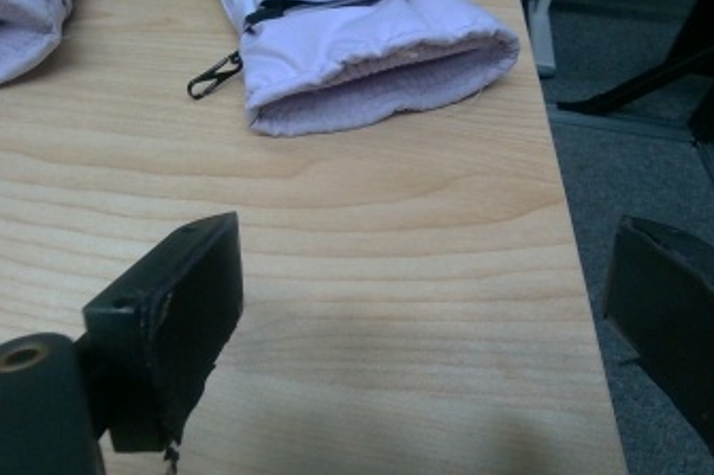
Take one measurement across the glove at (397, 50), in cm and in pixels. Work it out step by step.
Actual span ≈ 11.8 cm
Endpoints: (239, 50), (518, 50)
Apparent span = 518 − 239 = 279 px
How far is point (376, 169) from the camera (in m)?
0.175
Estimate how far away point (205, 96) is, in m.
0.200
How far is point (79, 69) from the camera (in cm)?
21.1
